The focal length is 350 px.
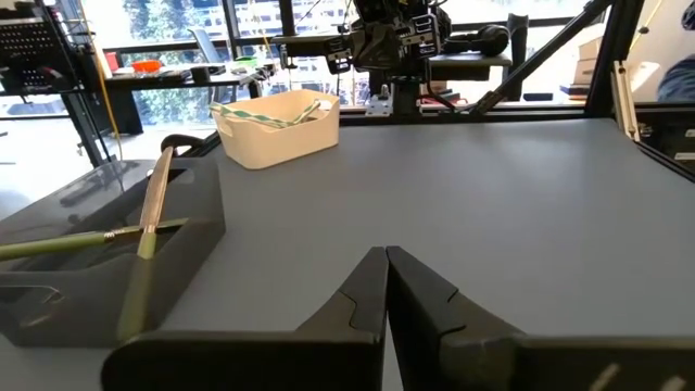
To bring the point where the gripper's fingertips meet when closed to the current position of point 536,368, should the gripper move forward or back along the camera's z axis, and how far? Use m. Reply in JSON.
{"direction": "back", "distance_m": 0.074}

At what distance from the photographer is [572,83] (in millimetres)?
3312

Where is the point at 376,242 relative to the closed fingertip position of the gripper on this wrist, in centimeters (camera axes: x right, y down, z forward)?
(1.6, 2.6, 25.7)

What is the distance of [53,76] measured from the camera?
1941 millimetres

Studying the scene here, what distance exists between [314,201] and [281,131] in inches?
5.95

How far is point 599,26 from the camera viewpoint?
705mm

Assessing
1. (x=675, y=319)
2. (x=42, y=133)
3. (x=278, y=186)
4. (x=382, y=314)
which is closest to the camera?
(x=382, y=314)

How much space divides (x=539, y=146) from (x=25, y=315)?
2.134ft

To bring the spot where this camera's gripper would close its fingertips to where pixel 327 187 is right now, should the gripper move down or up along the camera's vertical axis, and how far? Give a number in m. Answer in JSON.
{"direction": "up", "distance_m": 0.035}

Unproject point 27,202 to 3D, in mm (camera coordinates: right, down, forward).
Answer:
(-2306, 25, 2482)

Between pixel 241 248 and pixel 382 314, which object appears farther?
pixel 241 248

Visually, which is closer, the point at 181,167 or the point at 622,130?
the point at 181,167

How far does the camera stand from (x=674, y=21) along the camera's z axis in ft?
8.301

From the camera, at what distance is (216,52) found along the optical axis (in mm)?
2939

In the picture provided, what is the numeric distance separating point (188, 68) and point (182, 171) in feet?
6.350

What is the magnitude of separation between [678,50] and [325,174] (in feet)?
11.214

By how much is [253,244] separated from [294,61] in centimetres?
105.3

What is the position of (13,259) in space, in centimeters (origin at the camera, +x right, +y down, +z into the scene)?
(-25.3, 4.5, 26.1)

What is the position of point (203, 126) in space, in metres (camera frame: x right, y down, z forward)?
(-1.398, -0.689, 3.329)

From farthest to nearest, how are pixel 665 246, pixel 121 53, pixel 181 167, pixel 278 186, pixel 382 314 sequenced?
1. pixel 121 53
2. pixel 278 186
3. pixel 181 167
4. pixel 665 246
5. pixel 382 314

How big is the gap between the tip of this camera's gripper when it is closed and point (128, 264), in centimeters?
22.5

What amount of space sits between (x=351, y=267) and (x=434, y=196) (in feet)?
0.556

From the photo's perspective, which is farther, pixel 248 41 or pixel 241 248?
pixel 248 41

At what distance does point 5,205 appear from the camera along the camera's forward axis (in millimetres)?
2446

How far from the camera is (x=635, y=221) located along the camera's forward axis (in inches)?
14.61

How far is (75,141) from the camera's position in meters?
3.419

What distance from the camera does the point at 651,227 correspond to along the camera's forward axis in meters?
0.360
